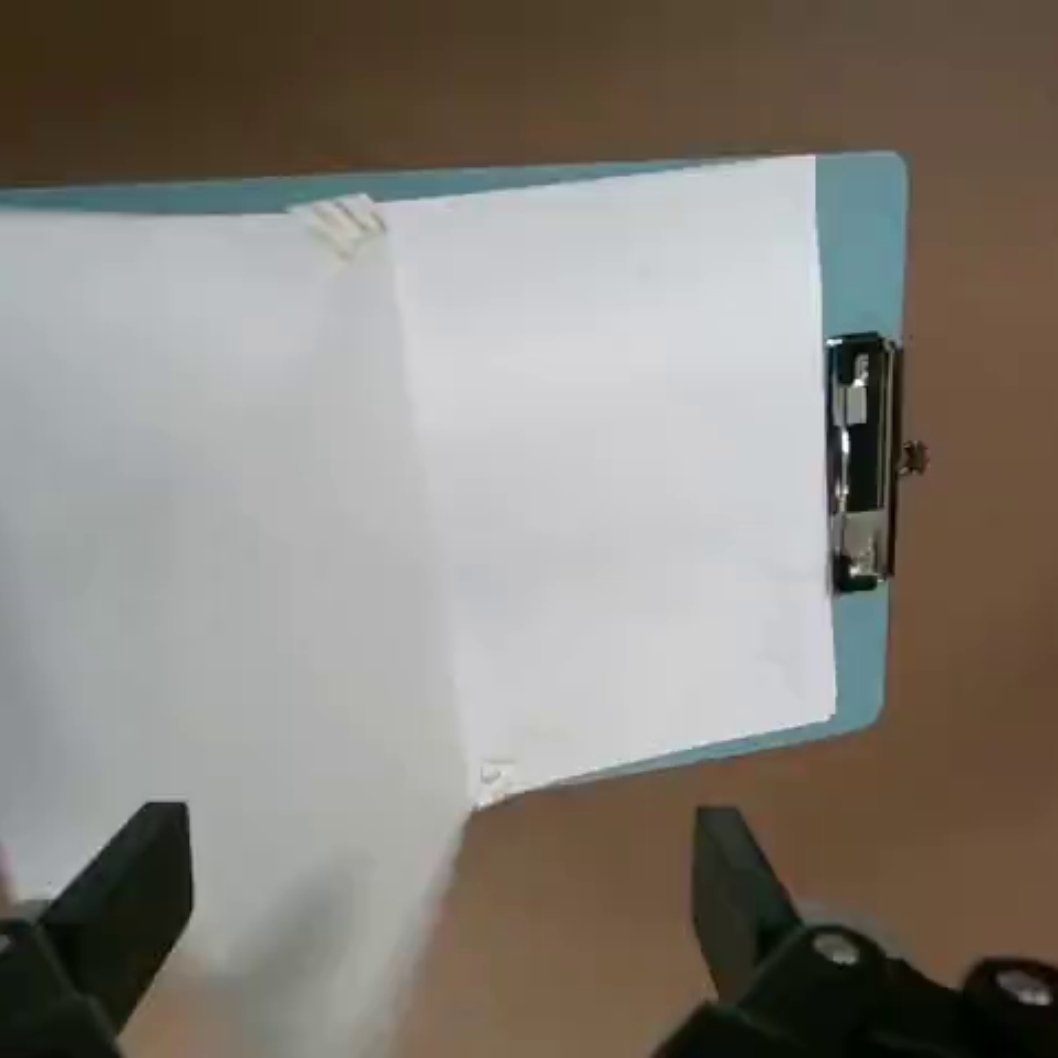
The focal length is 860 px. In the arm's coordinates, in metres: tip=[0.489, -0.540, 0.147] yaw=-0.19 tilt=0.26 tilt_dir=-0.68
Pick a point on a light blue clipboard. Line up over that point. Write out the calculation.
Light blue clipboard: pixel (858, 186)
Where the gripper would land: (382, 603)
Error right in the image ≈ 0.174 m
Error up in the image ≈ 0.134 m
Image right, in the arm's axes = (cos(yaw), sin(yaw)) = (cos(-0.19), sin(-0.19)) = (0.982, -0.189)
Image up, in the arm's axes = (-sin(yaw), cos(yaw)) = (0.189, 0.982)
Move = error right · image right + error up · image up = 0.174 · (0.982, -0.189) + 0.134 · (0.189, 0.982) = (0.196, 0.099) m
Target = tip + move = (0.489, -0.540) + (0.196, 0.099) = (0.685, -0.441) m
Distance to move = √(0.196² + 0.099²) = 0.220 m
Already lined up (within 0.02 m)? 0.220 ≥ 0.02, so no
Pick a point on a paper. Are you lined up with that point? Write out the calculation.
Paper: pixel (613, 336)
Where the gripper would land: (382, 603)
Error right in the image ≈ 0.084 m
Error up in the image ≈ 0.082 m
Image right, in the arm's axes = (cos(yaw), sin(yaw)) = (cos(-0.19), sin(-0.19)) = (0.982, -0.189)
Image up, in the arm's axes = (-sin(yaw), cos(yaw)) = (0.189, 0.982)
Move = error right · image right + error up · image up = 0.084 · (0.982, -0.189) + 0.082 · (0.189, 0.982) = (0.098, 0.065) m
Target = tip + move = (0.489, -0.540) + (0.098, 0.065) = (0.587, -0.475) m
Distance to move = √(0.098² + 0.065²) = 0.118 m
Lined up (within 0.02 m)? 0.118 ≥ 0.02, so no
